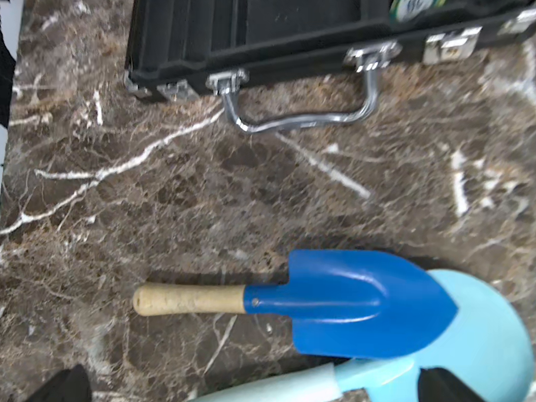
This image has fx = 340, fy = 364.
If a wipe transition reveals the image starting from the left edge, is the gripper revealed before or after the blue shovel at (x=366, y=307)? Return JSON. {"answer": "before"}
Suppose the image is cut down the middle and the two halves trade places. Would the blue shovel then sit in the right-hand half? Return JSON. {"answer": "no"}
